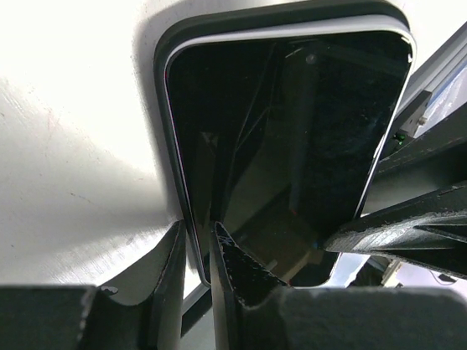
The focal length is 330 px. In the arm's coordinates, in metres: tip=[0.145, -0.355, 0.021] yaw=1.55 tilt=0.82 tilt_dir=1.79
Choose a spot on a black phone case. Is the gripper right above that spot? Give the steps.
Black phone case: pixel (346, 5)
Where the gripper would land: (195, 227)
Error right in the image ~ 0.036 m
Error up in the image ~ 0.089 m
Image right, in the arm's axes = (cos(yaw), sin(yaw)) = (cos(1.55), sin(1.55)) = (0.021, 1.000)
Image up, in the arm's axes = (-sin(yaw), cos(yaw)) = (-1.000, 0.021)
Move = error right * image right + error up * image up = 0.036 * (0.021, 1.000) + 0.089 * (-1.000, 0.021) = (-0.088, 0.038) m
New position = tip + move = (0.145, -0.355) + (-0.088, 0.038) = (0.057, -0.317) m
Distance to move = sqrt((-0.088)**2 + 0.038**2) = 0.096 m
Lined up (within 0.02 m)? 0.096 >= 0.02, so no
